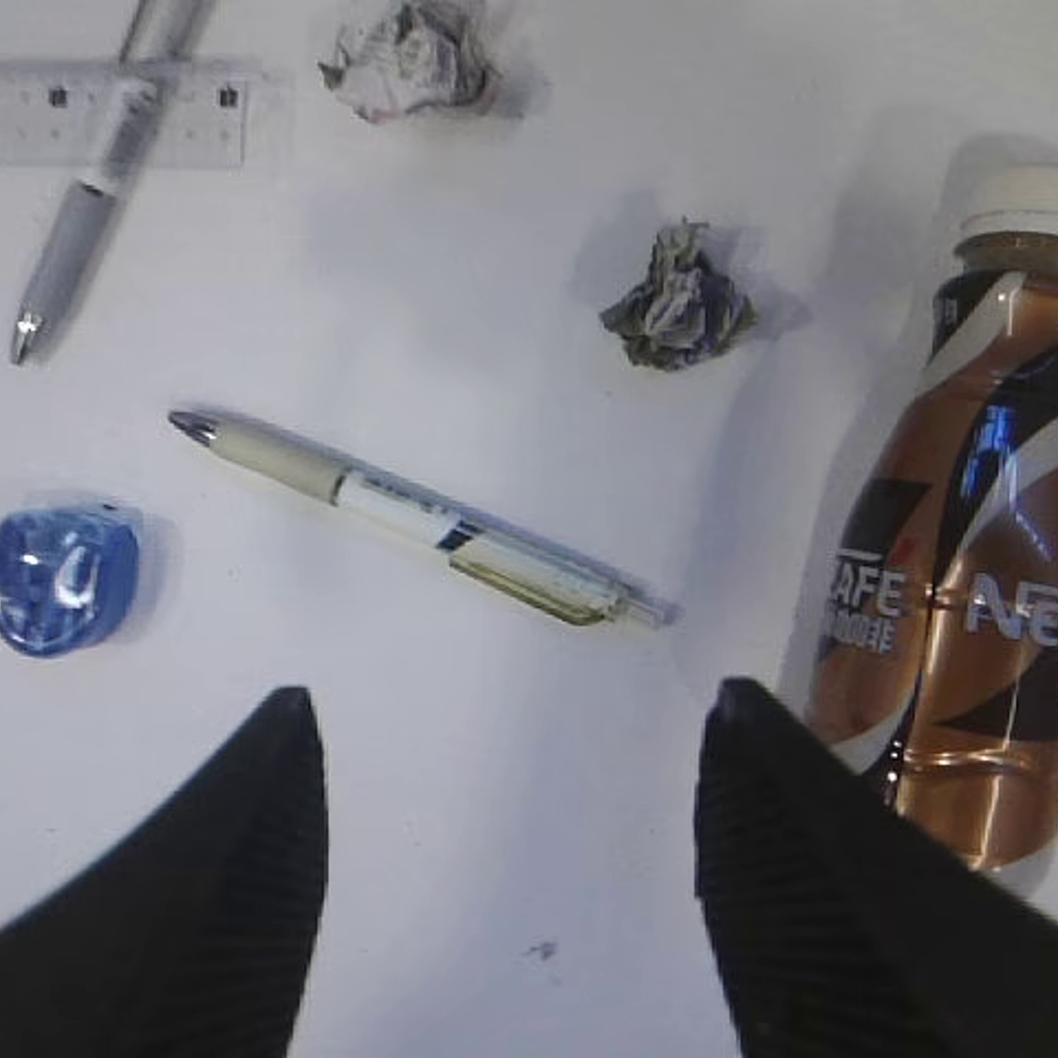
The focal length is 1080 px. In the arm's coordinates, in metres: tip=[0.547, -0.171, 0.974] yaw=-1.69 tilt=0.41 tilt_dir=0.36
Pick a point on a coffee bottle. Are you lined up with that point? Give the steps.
Coffee bottle: at (962, 627)
Going straight down, the gripper lands at: (615, 535)
Offset right in the image ≈ 0.077 m
Offset up in the image ≈ -0.012 m
Image right, in the arm's axes = (cos(yaw), sin(yaw)) = (cos(-1.69), sin(-1.69)) = (-0.119, -0.993)
Image up, in the arm's axes = (-sin(yaw), cos(yaw)) = (0.993, -0.119)
Move = offset right · image right + offset up · image up = 0.077 · (-0.119, -0.993) + (-0.012) · (0.993, -0.119) = (-0.021, -0.075) m
Goal = tip + move = (0.547, -0.171) + (-0.021, -0.075) = (0.526, -0.246) m
Distance to move = √((-0.021)² + (-0.075)²) = 0.078 m
Lined up (within 0.02 m)? 0.078 ≥ 0.02, so no
